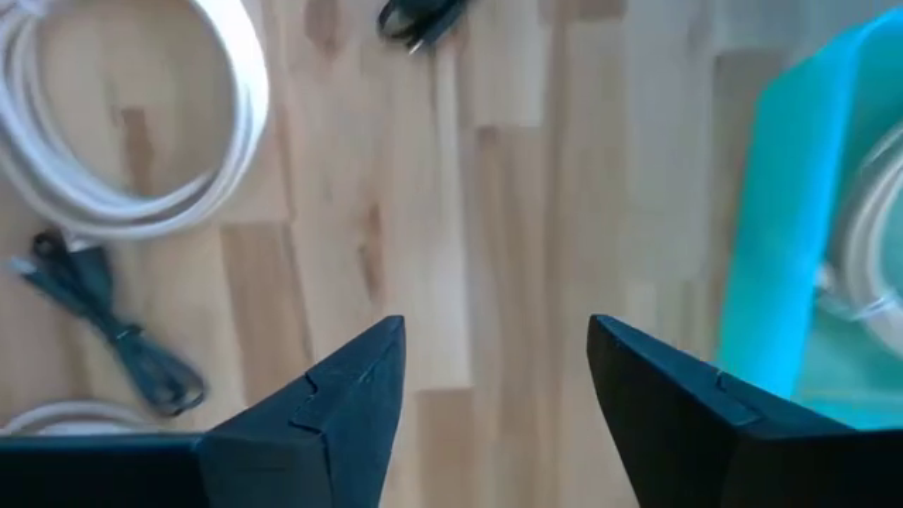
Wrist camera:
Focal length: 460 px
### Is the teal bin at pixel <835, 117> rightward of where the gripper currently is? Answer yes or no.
yes

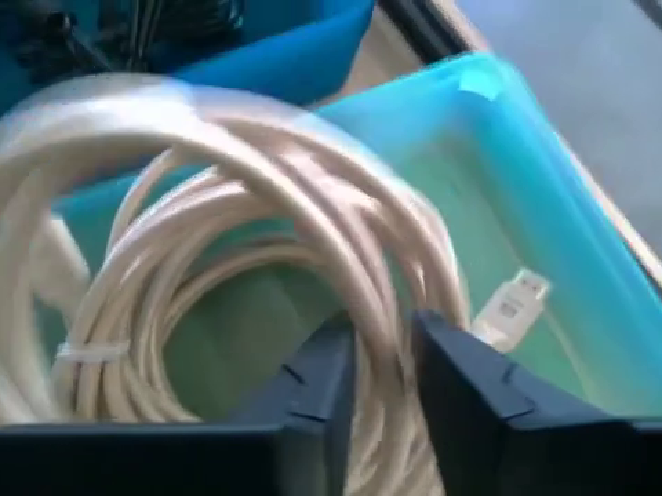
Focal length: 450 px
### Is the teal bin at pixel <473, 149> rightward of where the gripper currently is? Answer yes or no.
yes

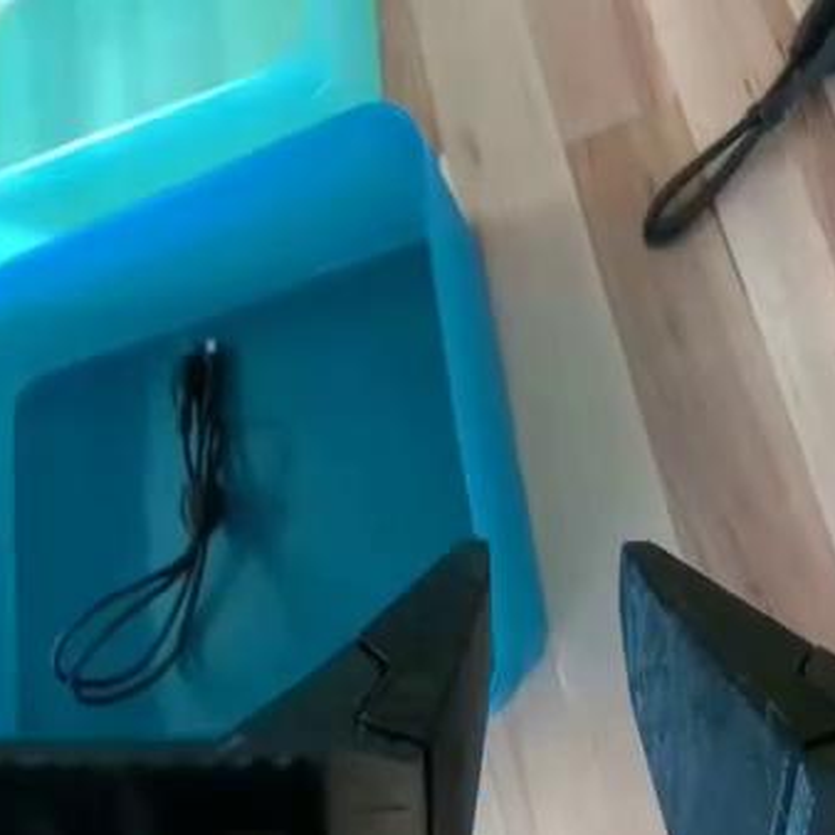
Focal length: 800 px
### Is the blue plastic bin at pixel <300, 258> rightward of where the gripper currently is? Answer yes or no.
no

